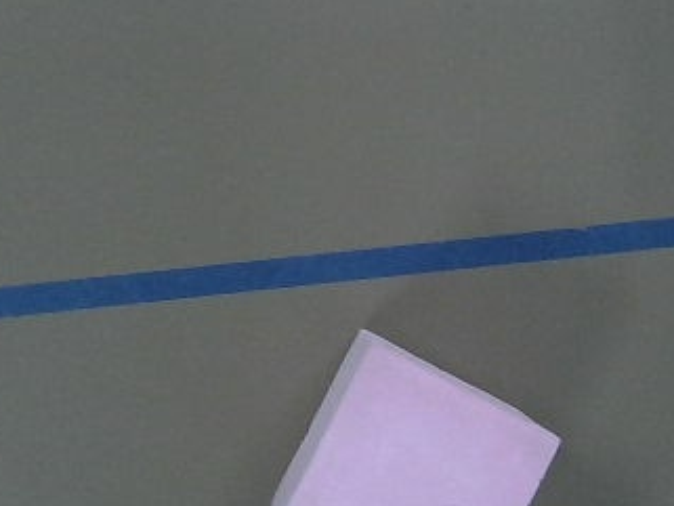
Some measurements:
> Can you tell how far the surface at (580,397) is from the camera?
About 30.9 centimetres.
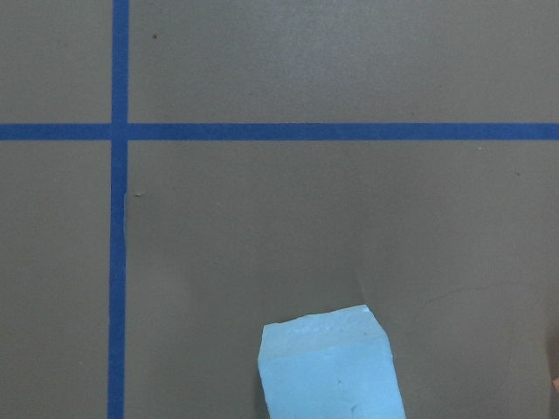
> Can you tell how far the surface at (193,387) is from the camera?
About 24.2 centimetres.
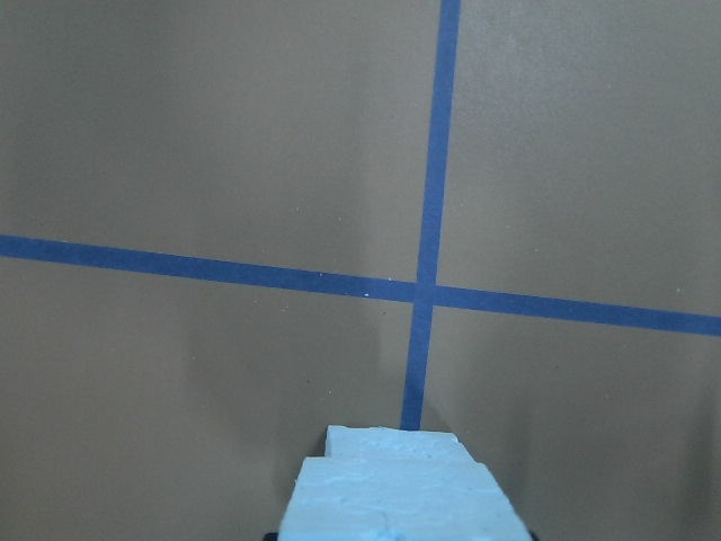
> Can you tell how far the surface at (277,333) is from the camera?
About 25.1 centimetres.
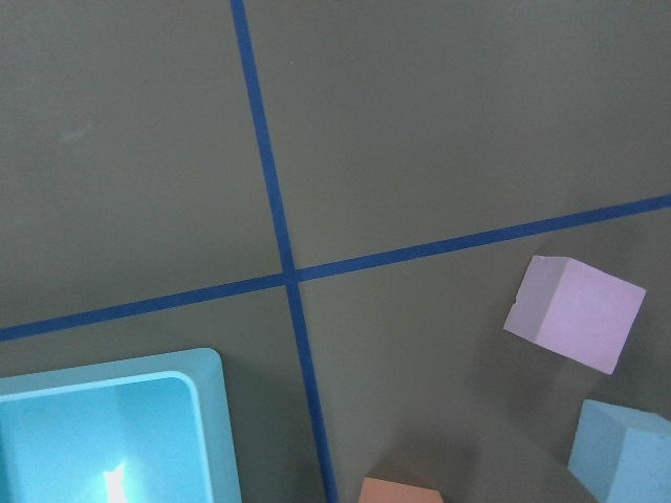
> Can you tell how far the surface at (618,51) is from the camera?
About 38.0 centimetres.
